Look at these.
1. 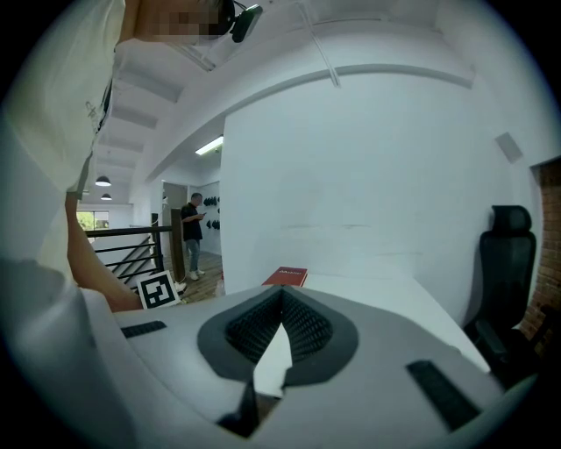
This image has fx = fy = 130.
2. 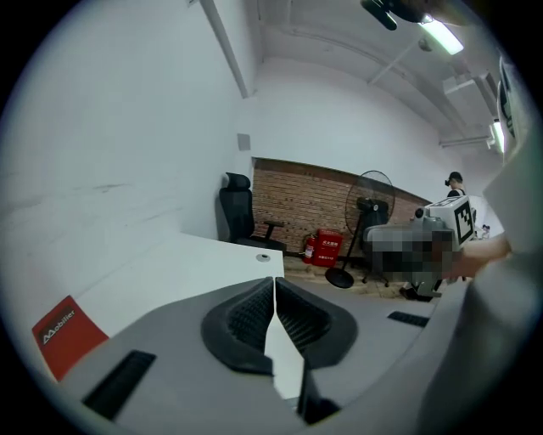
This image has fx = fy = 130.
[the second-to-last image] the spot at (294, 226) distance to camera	0.785 meters
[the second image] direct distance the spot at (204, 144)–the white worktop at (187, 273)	0.802 meters
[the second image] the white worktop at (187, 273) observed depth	0.384 meters
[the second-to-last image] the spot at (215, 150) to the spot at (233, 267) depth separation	2.377 meters
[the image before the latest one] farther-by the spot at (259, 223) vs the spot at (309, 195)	0.150 meters
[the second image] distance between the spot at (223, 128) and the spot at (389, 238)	1.291 meters
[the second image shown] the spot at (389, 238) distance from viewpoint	0.140 meters
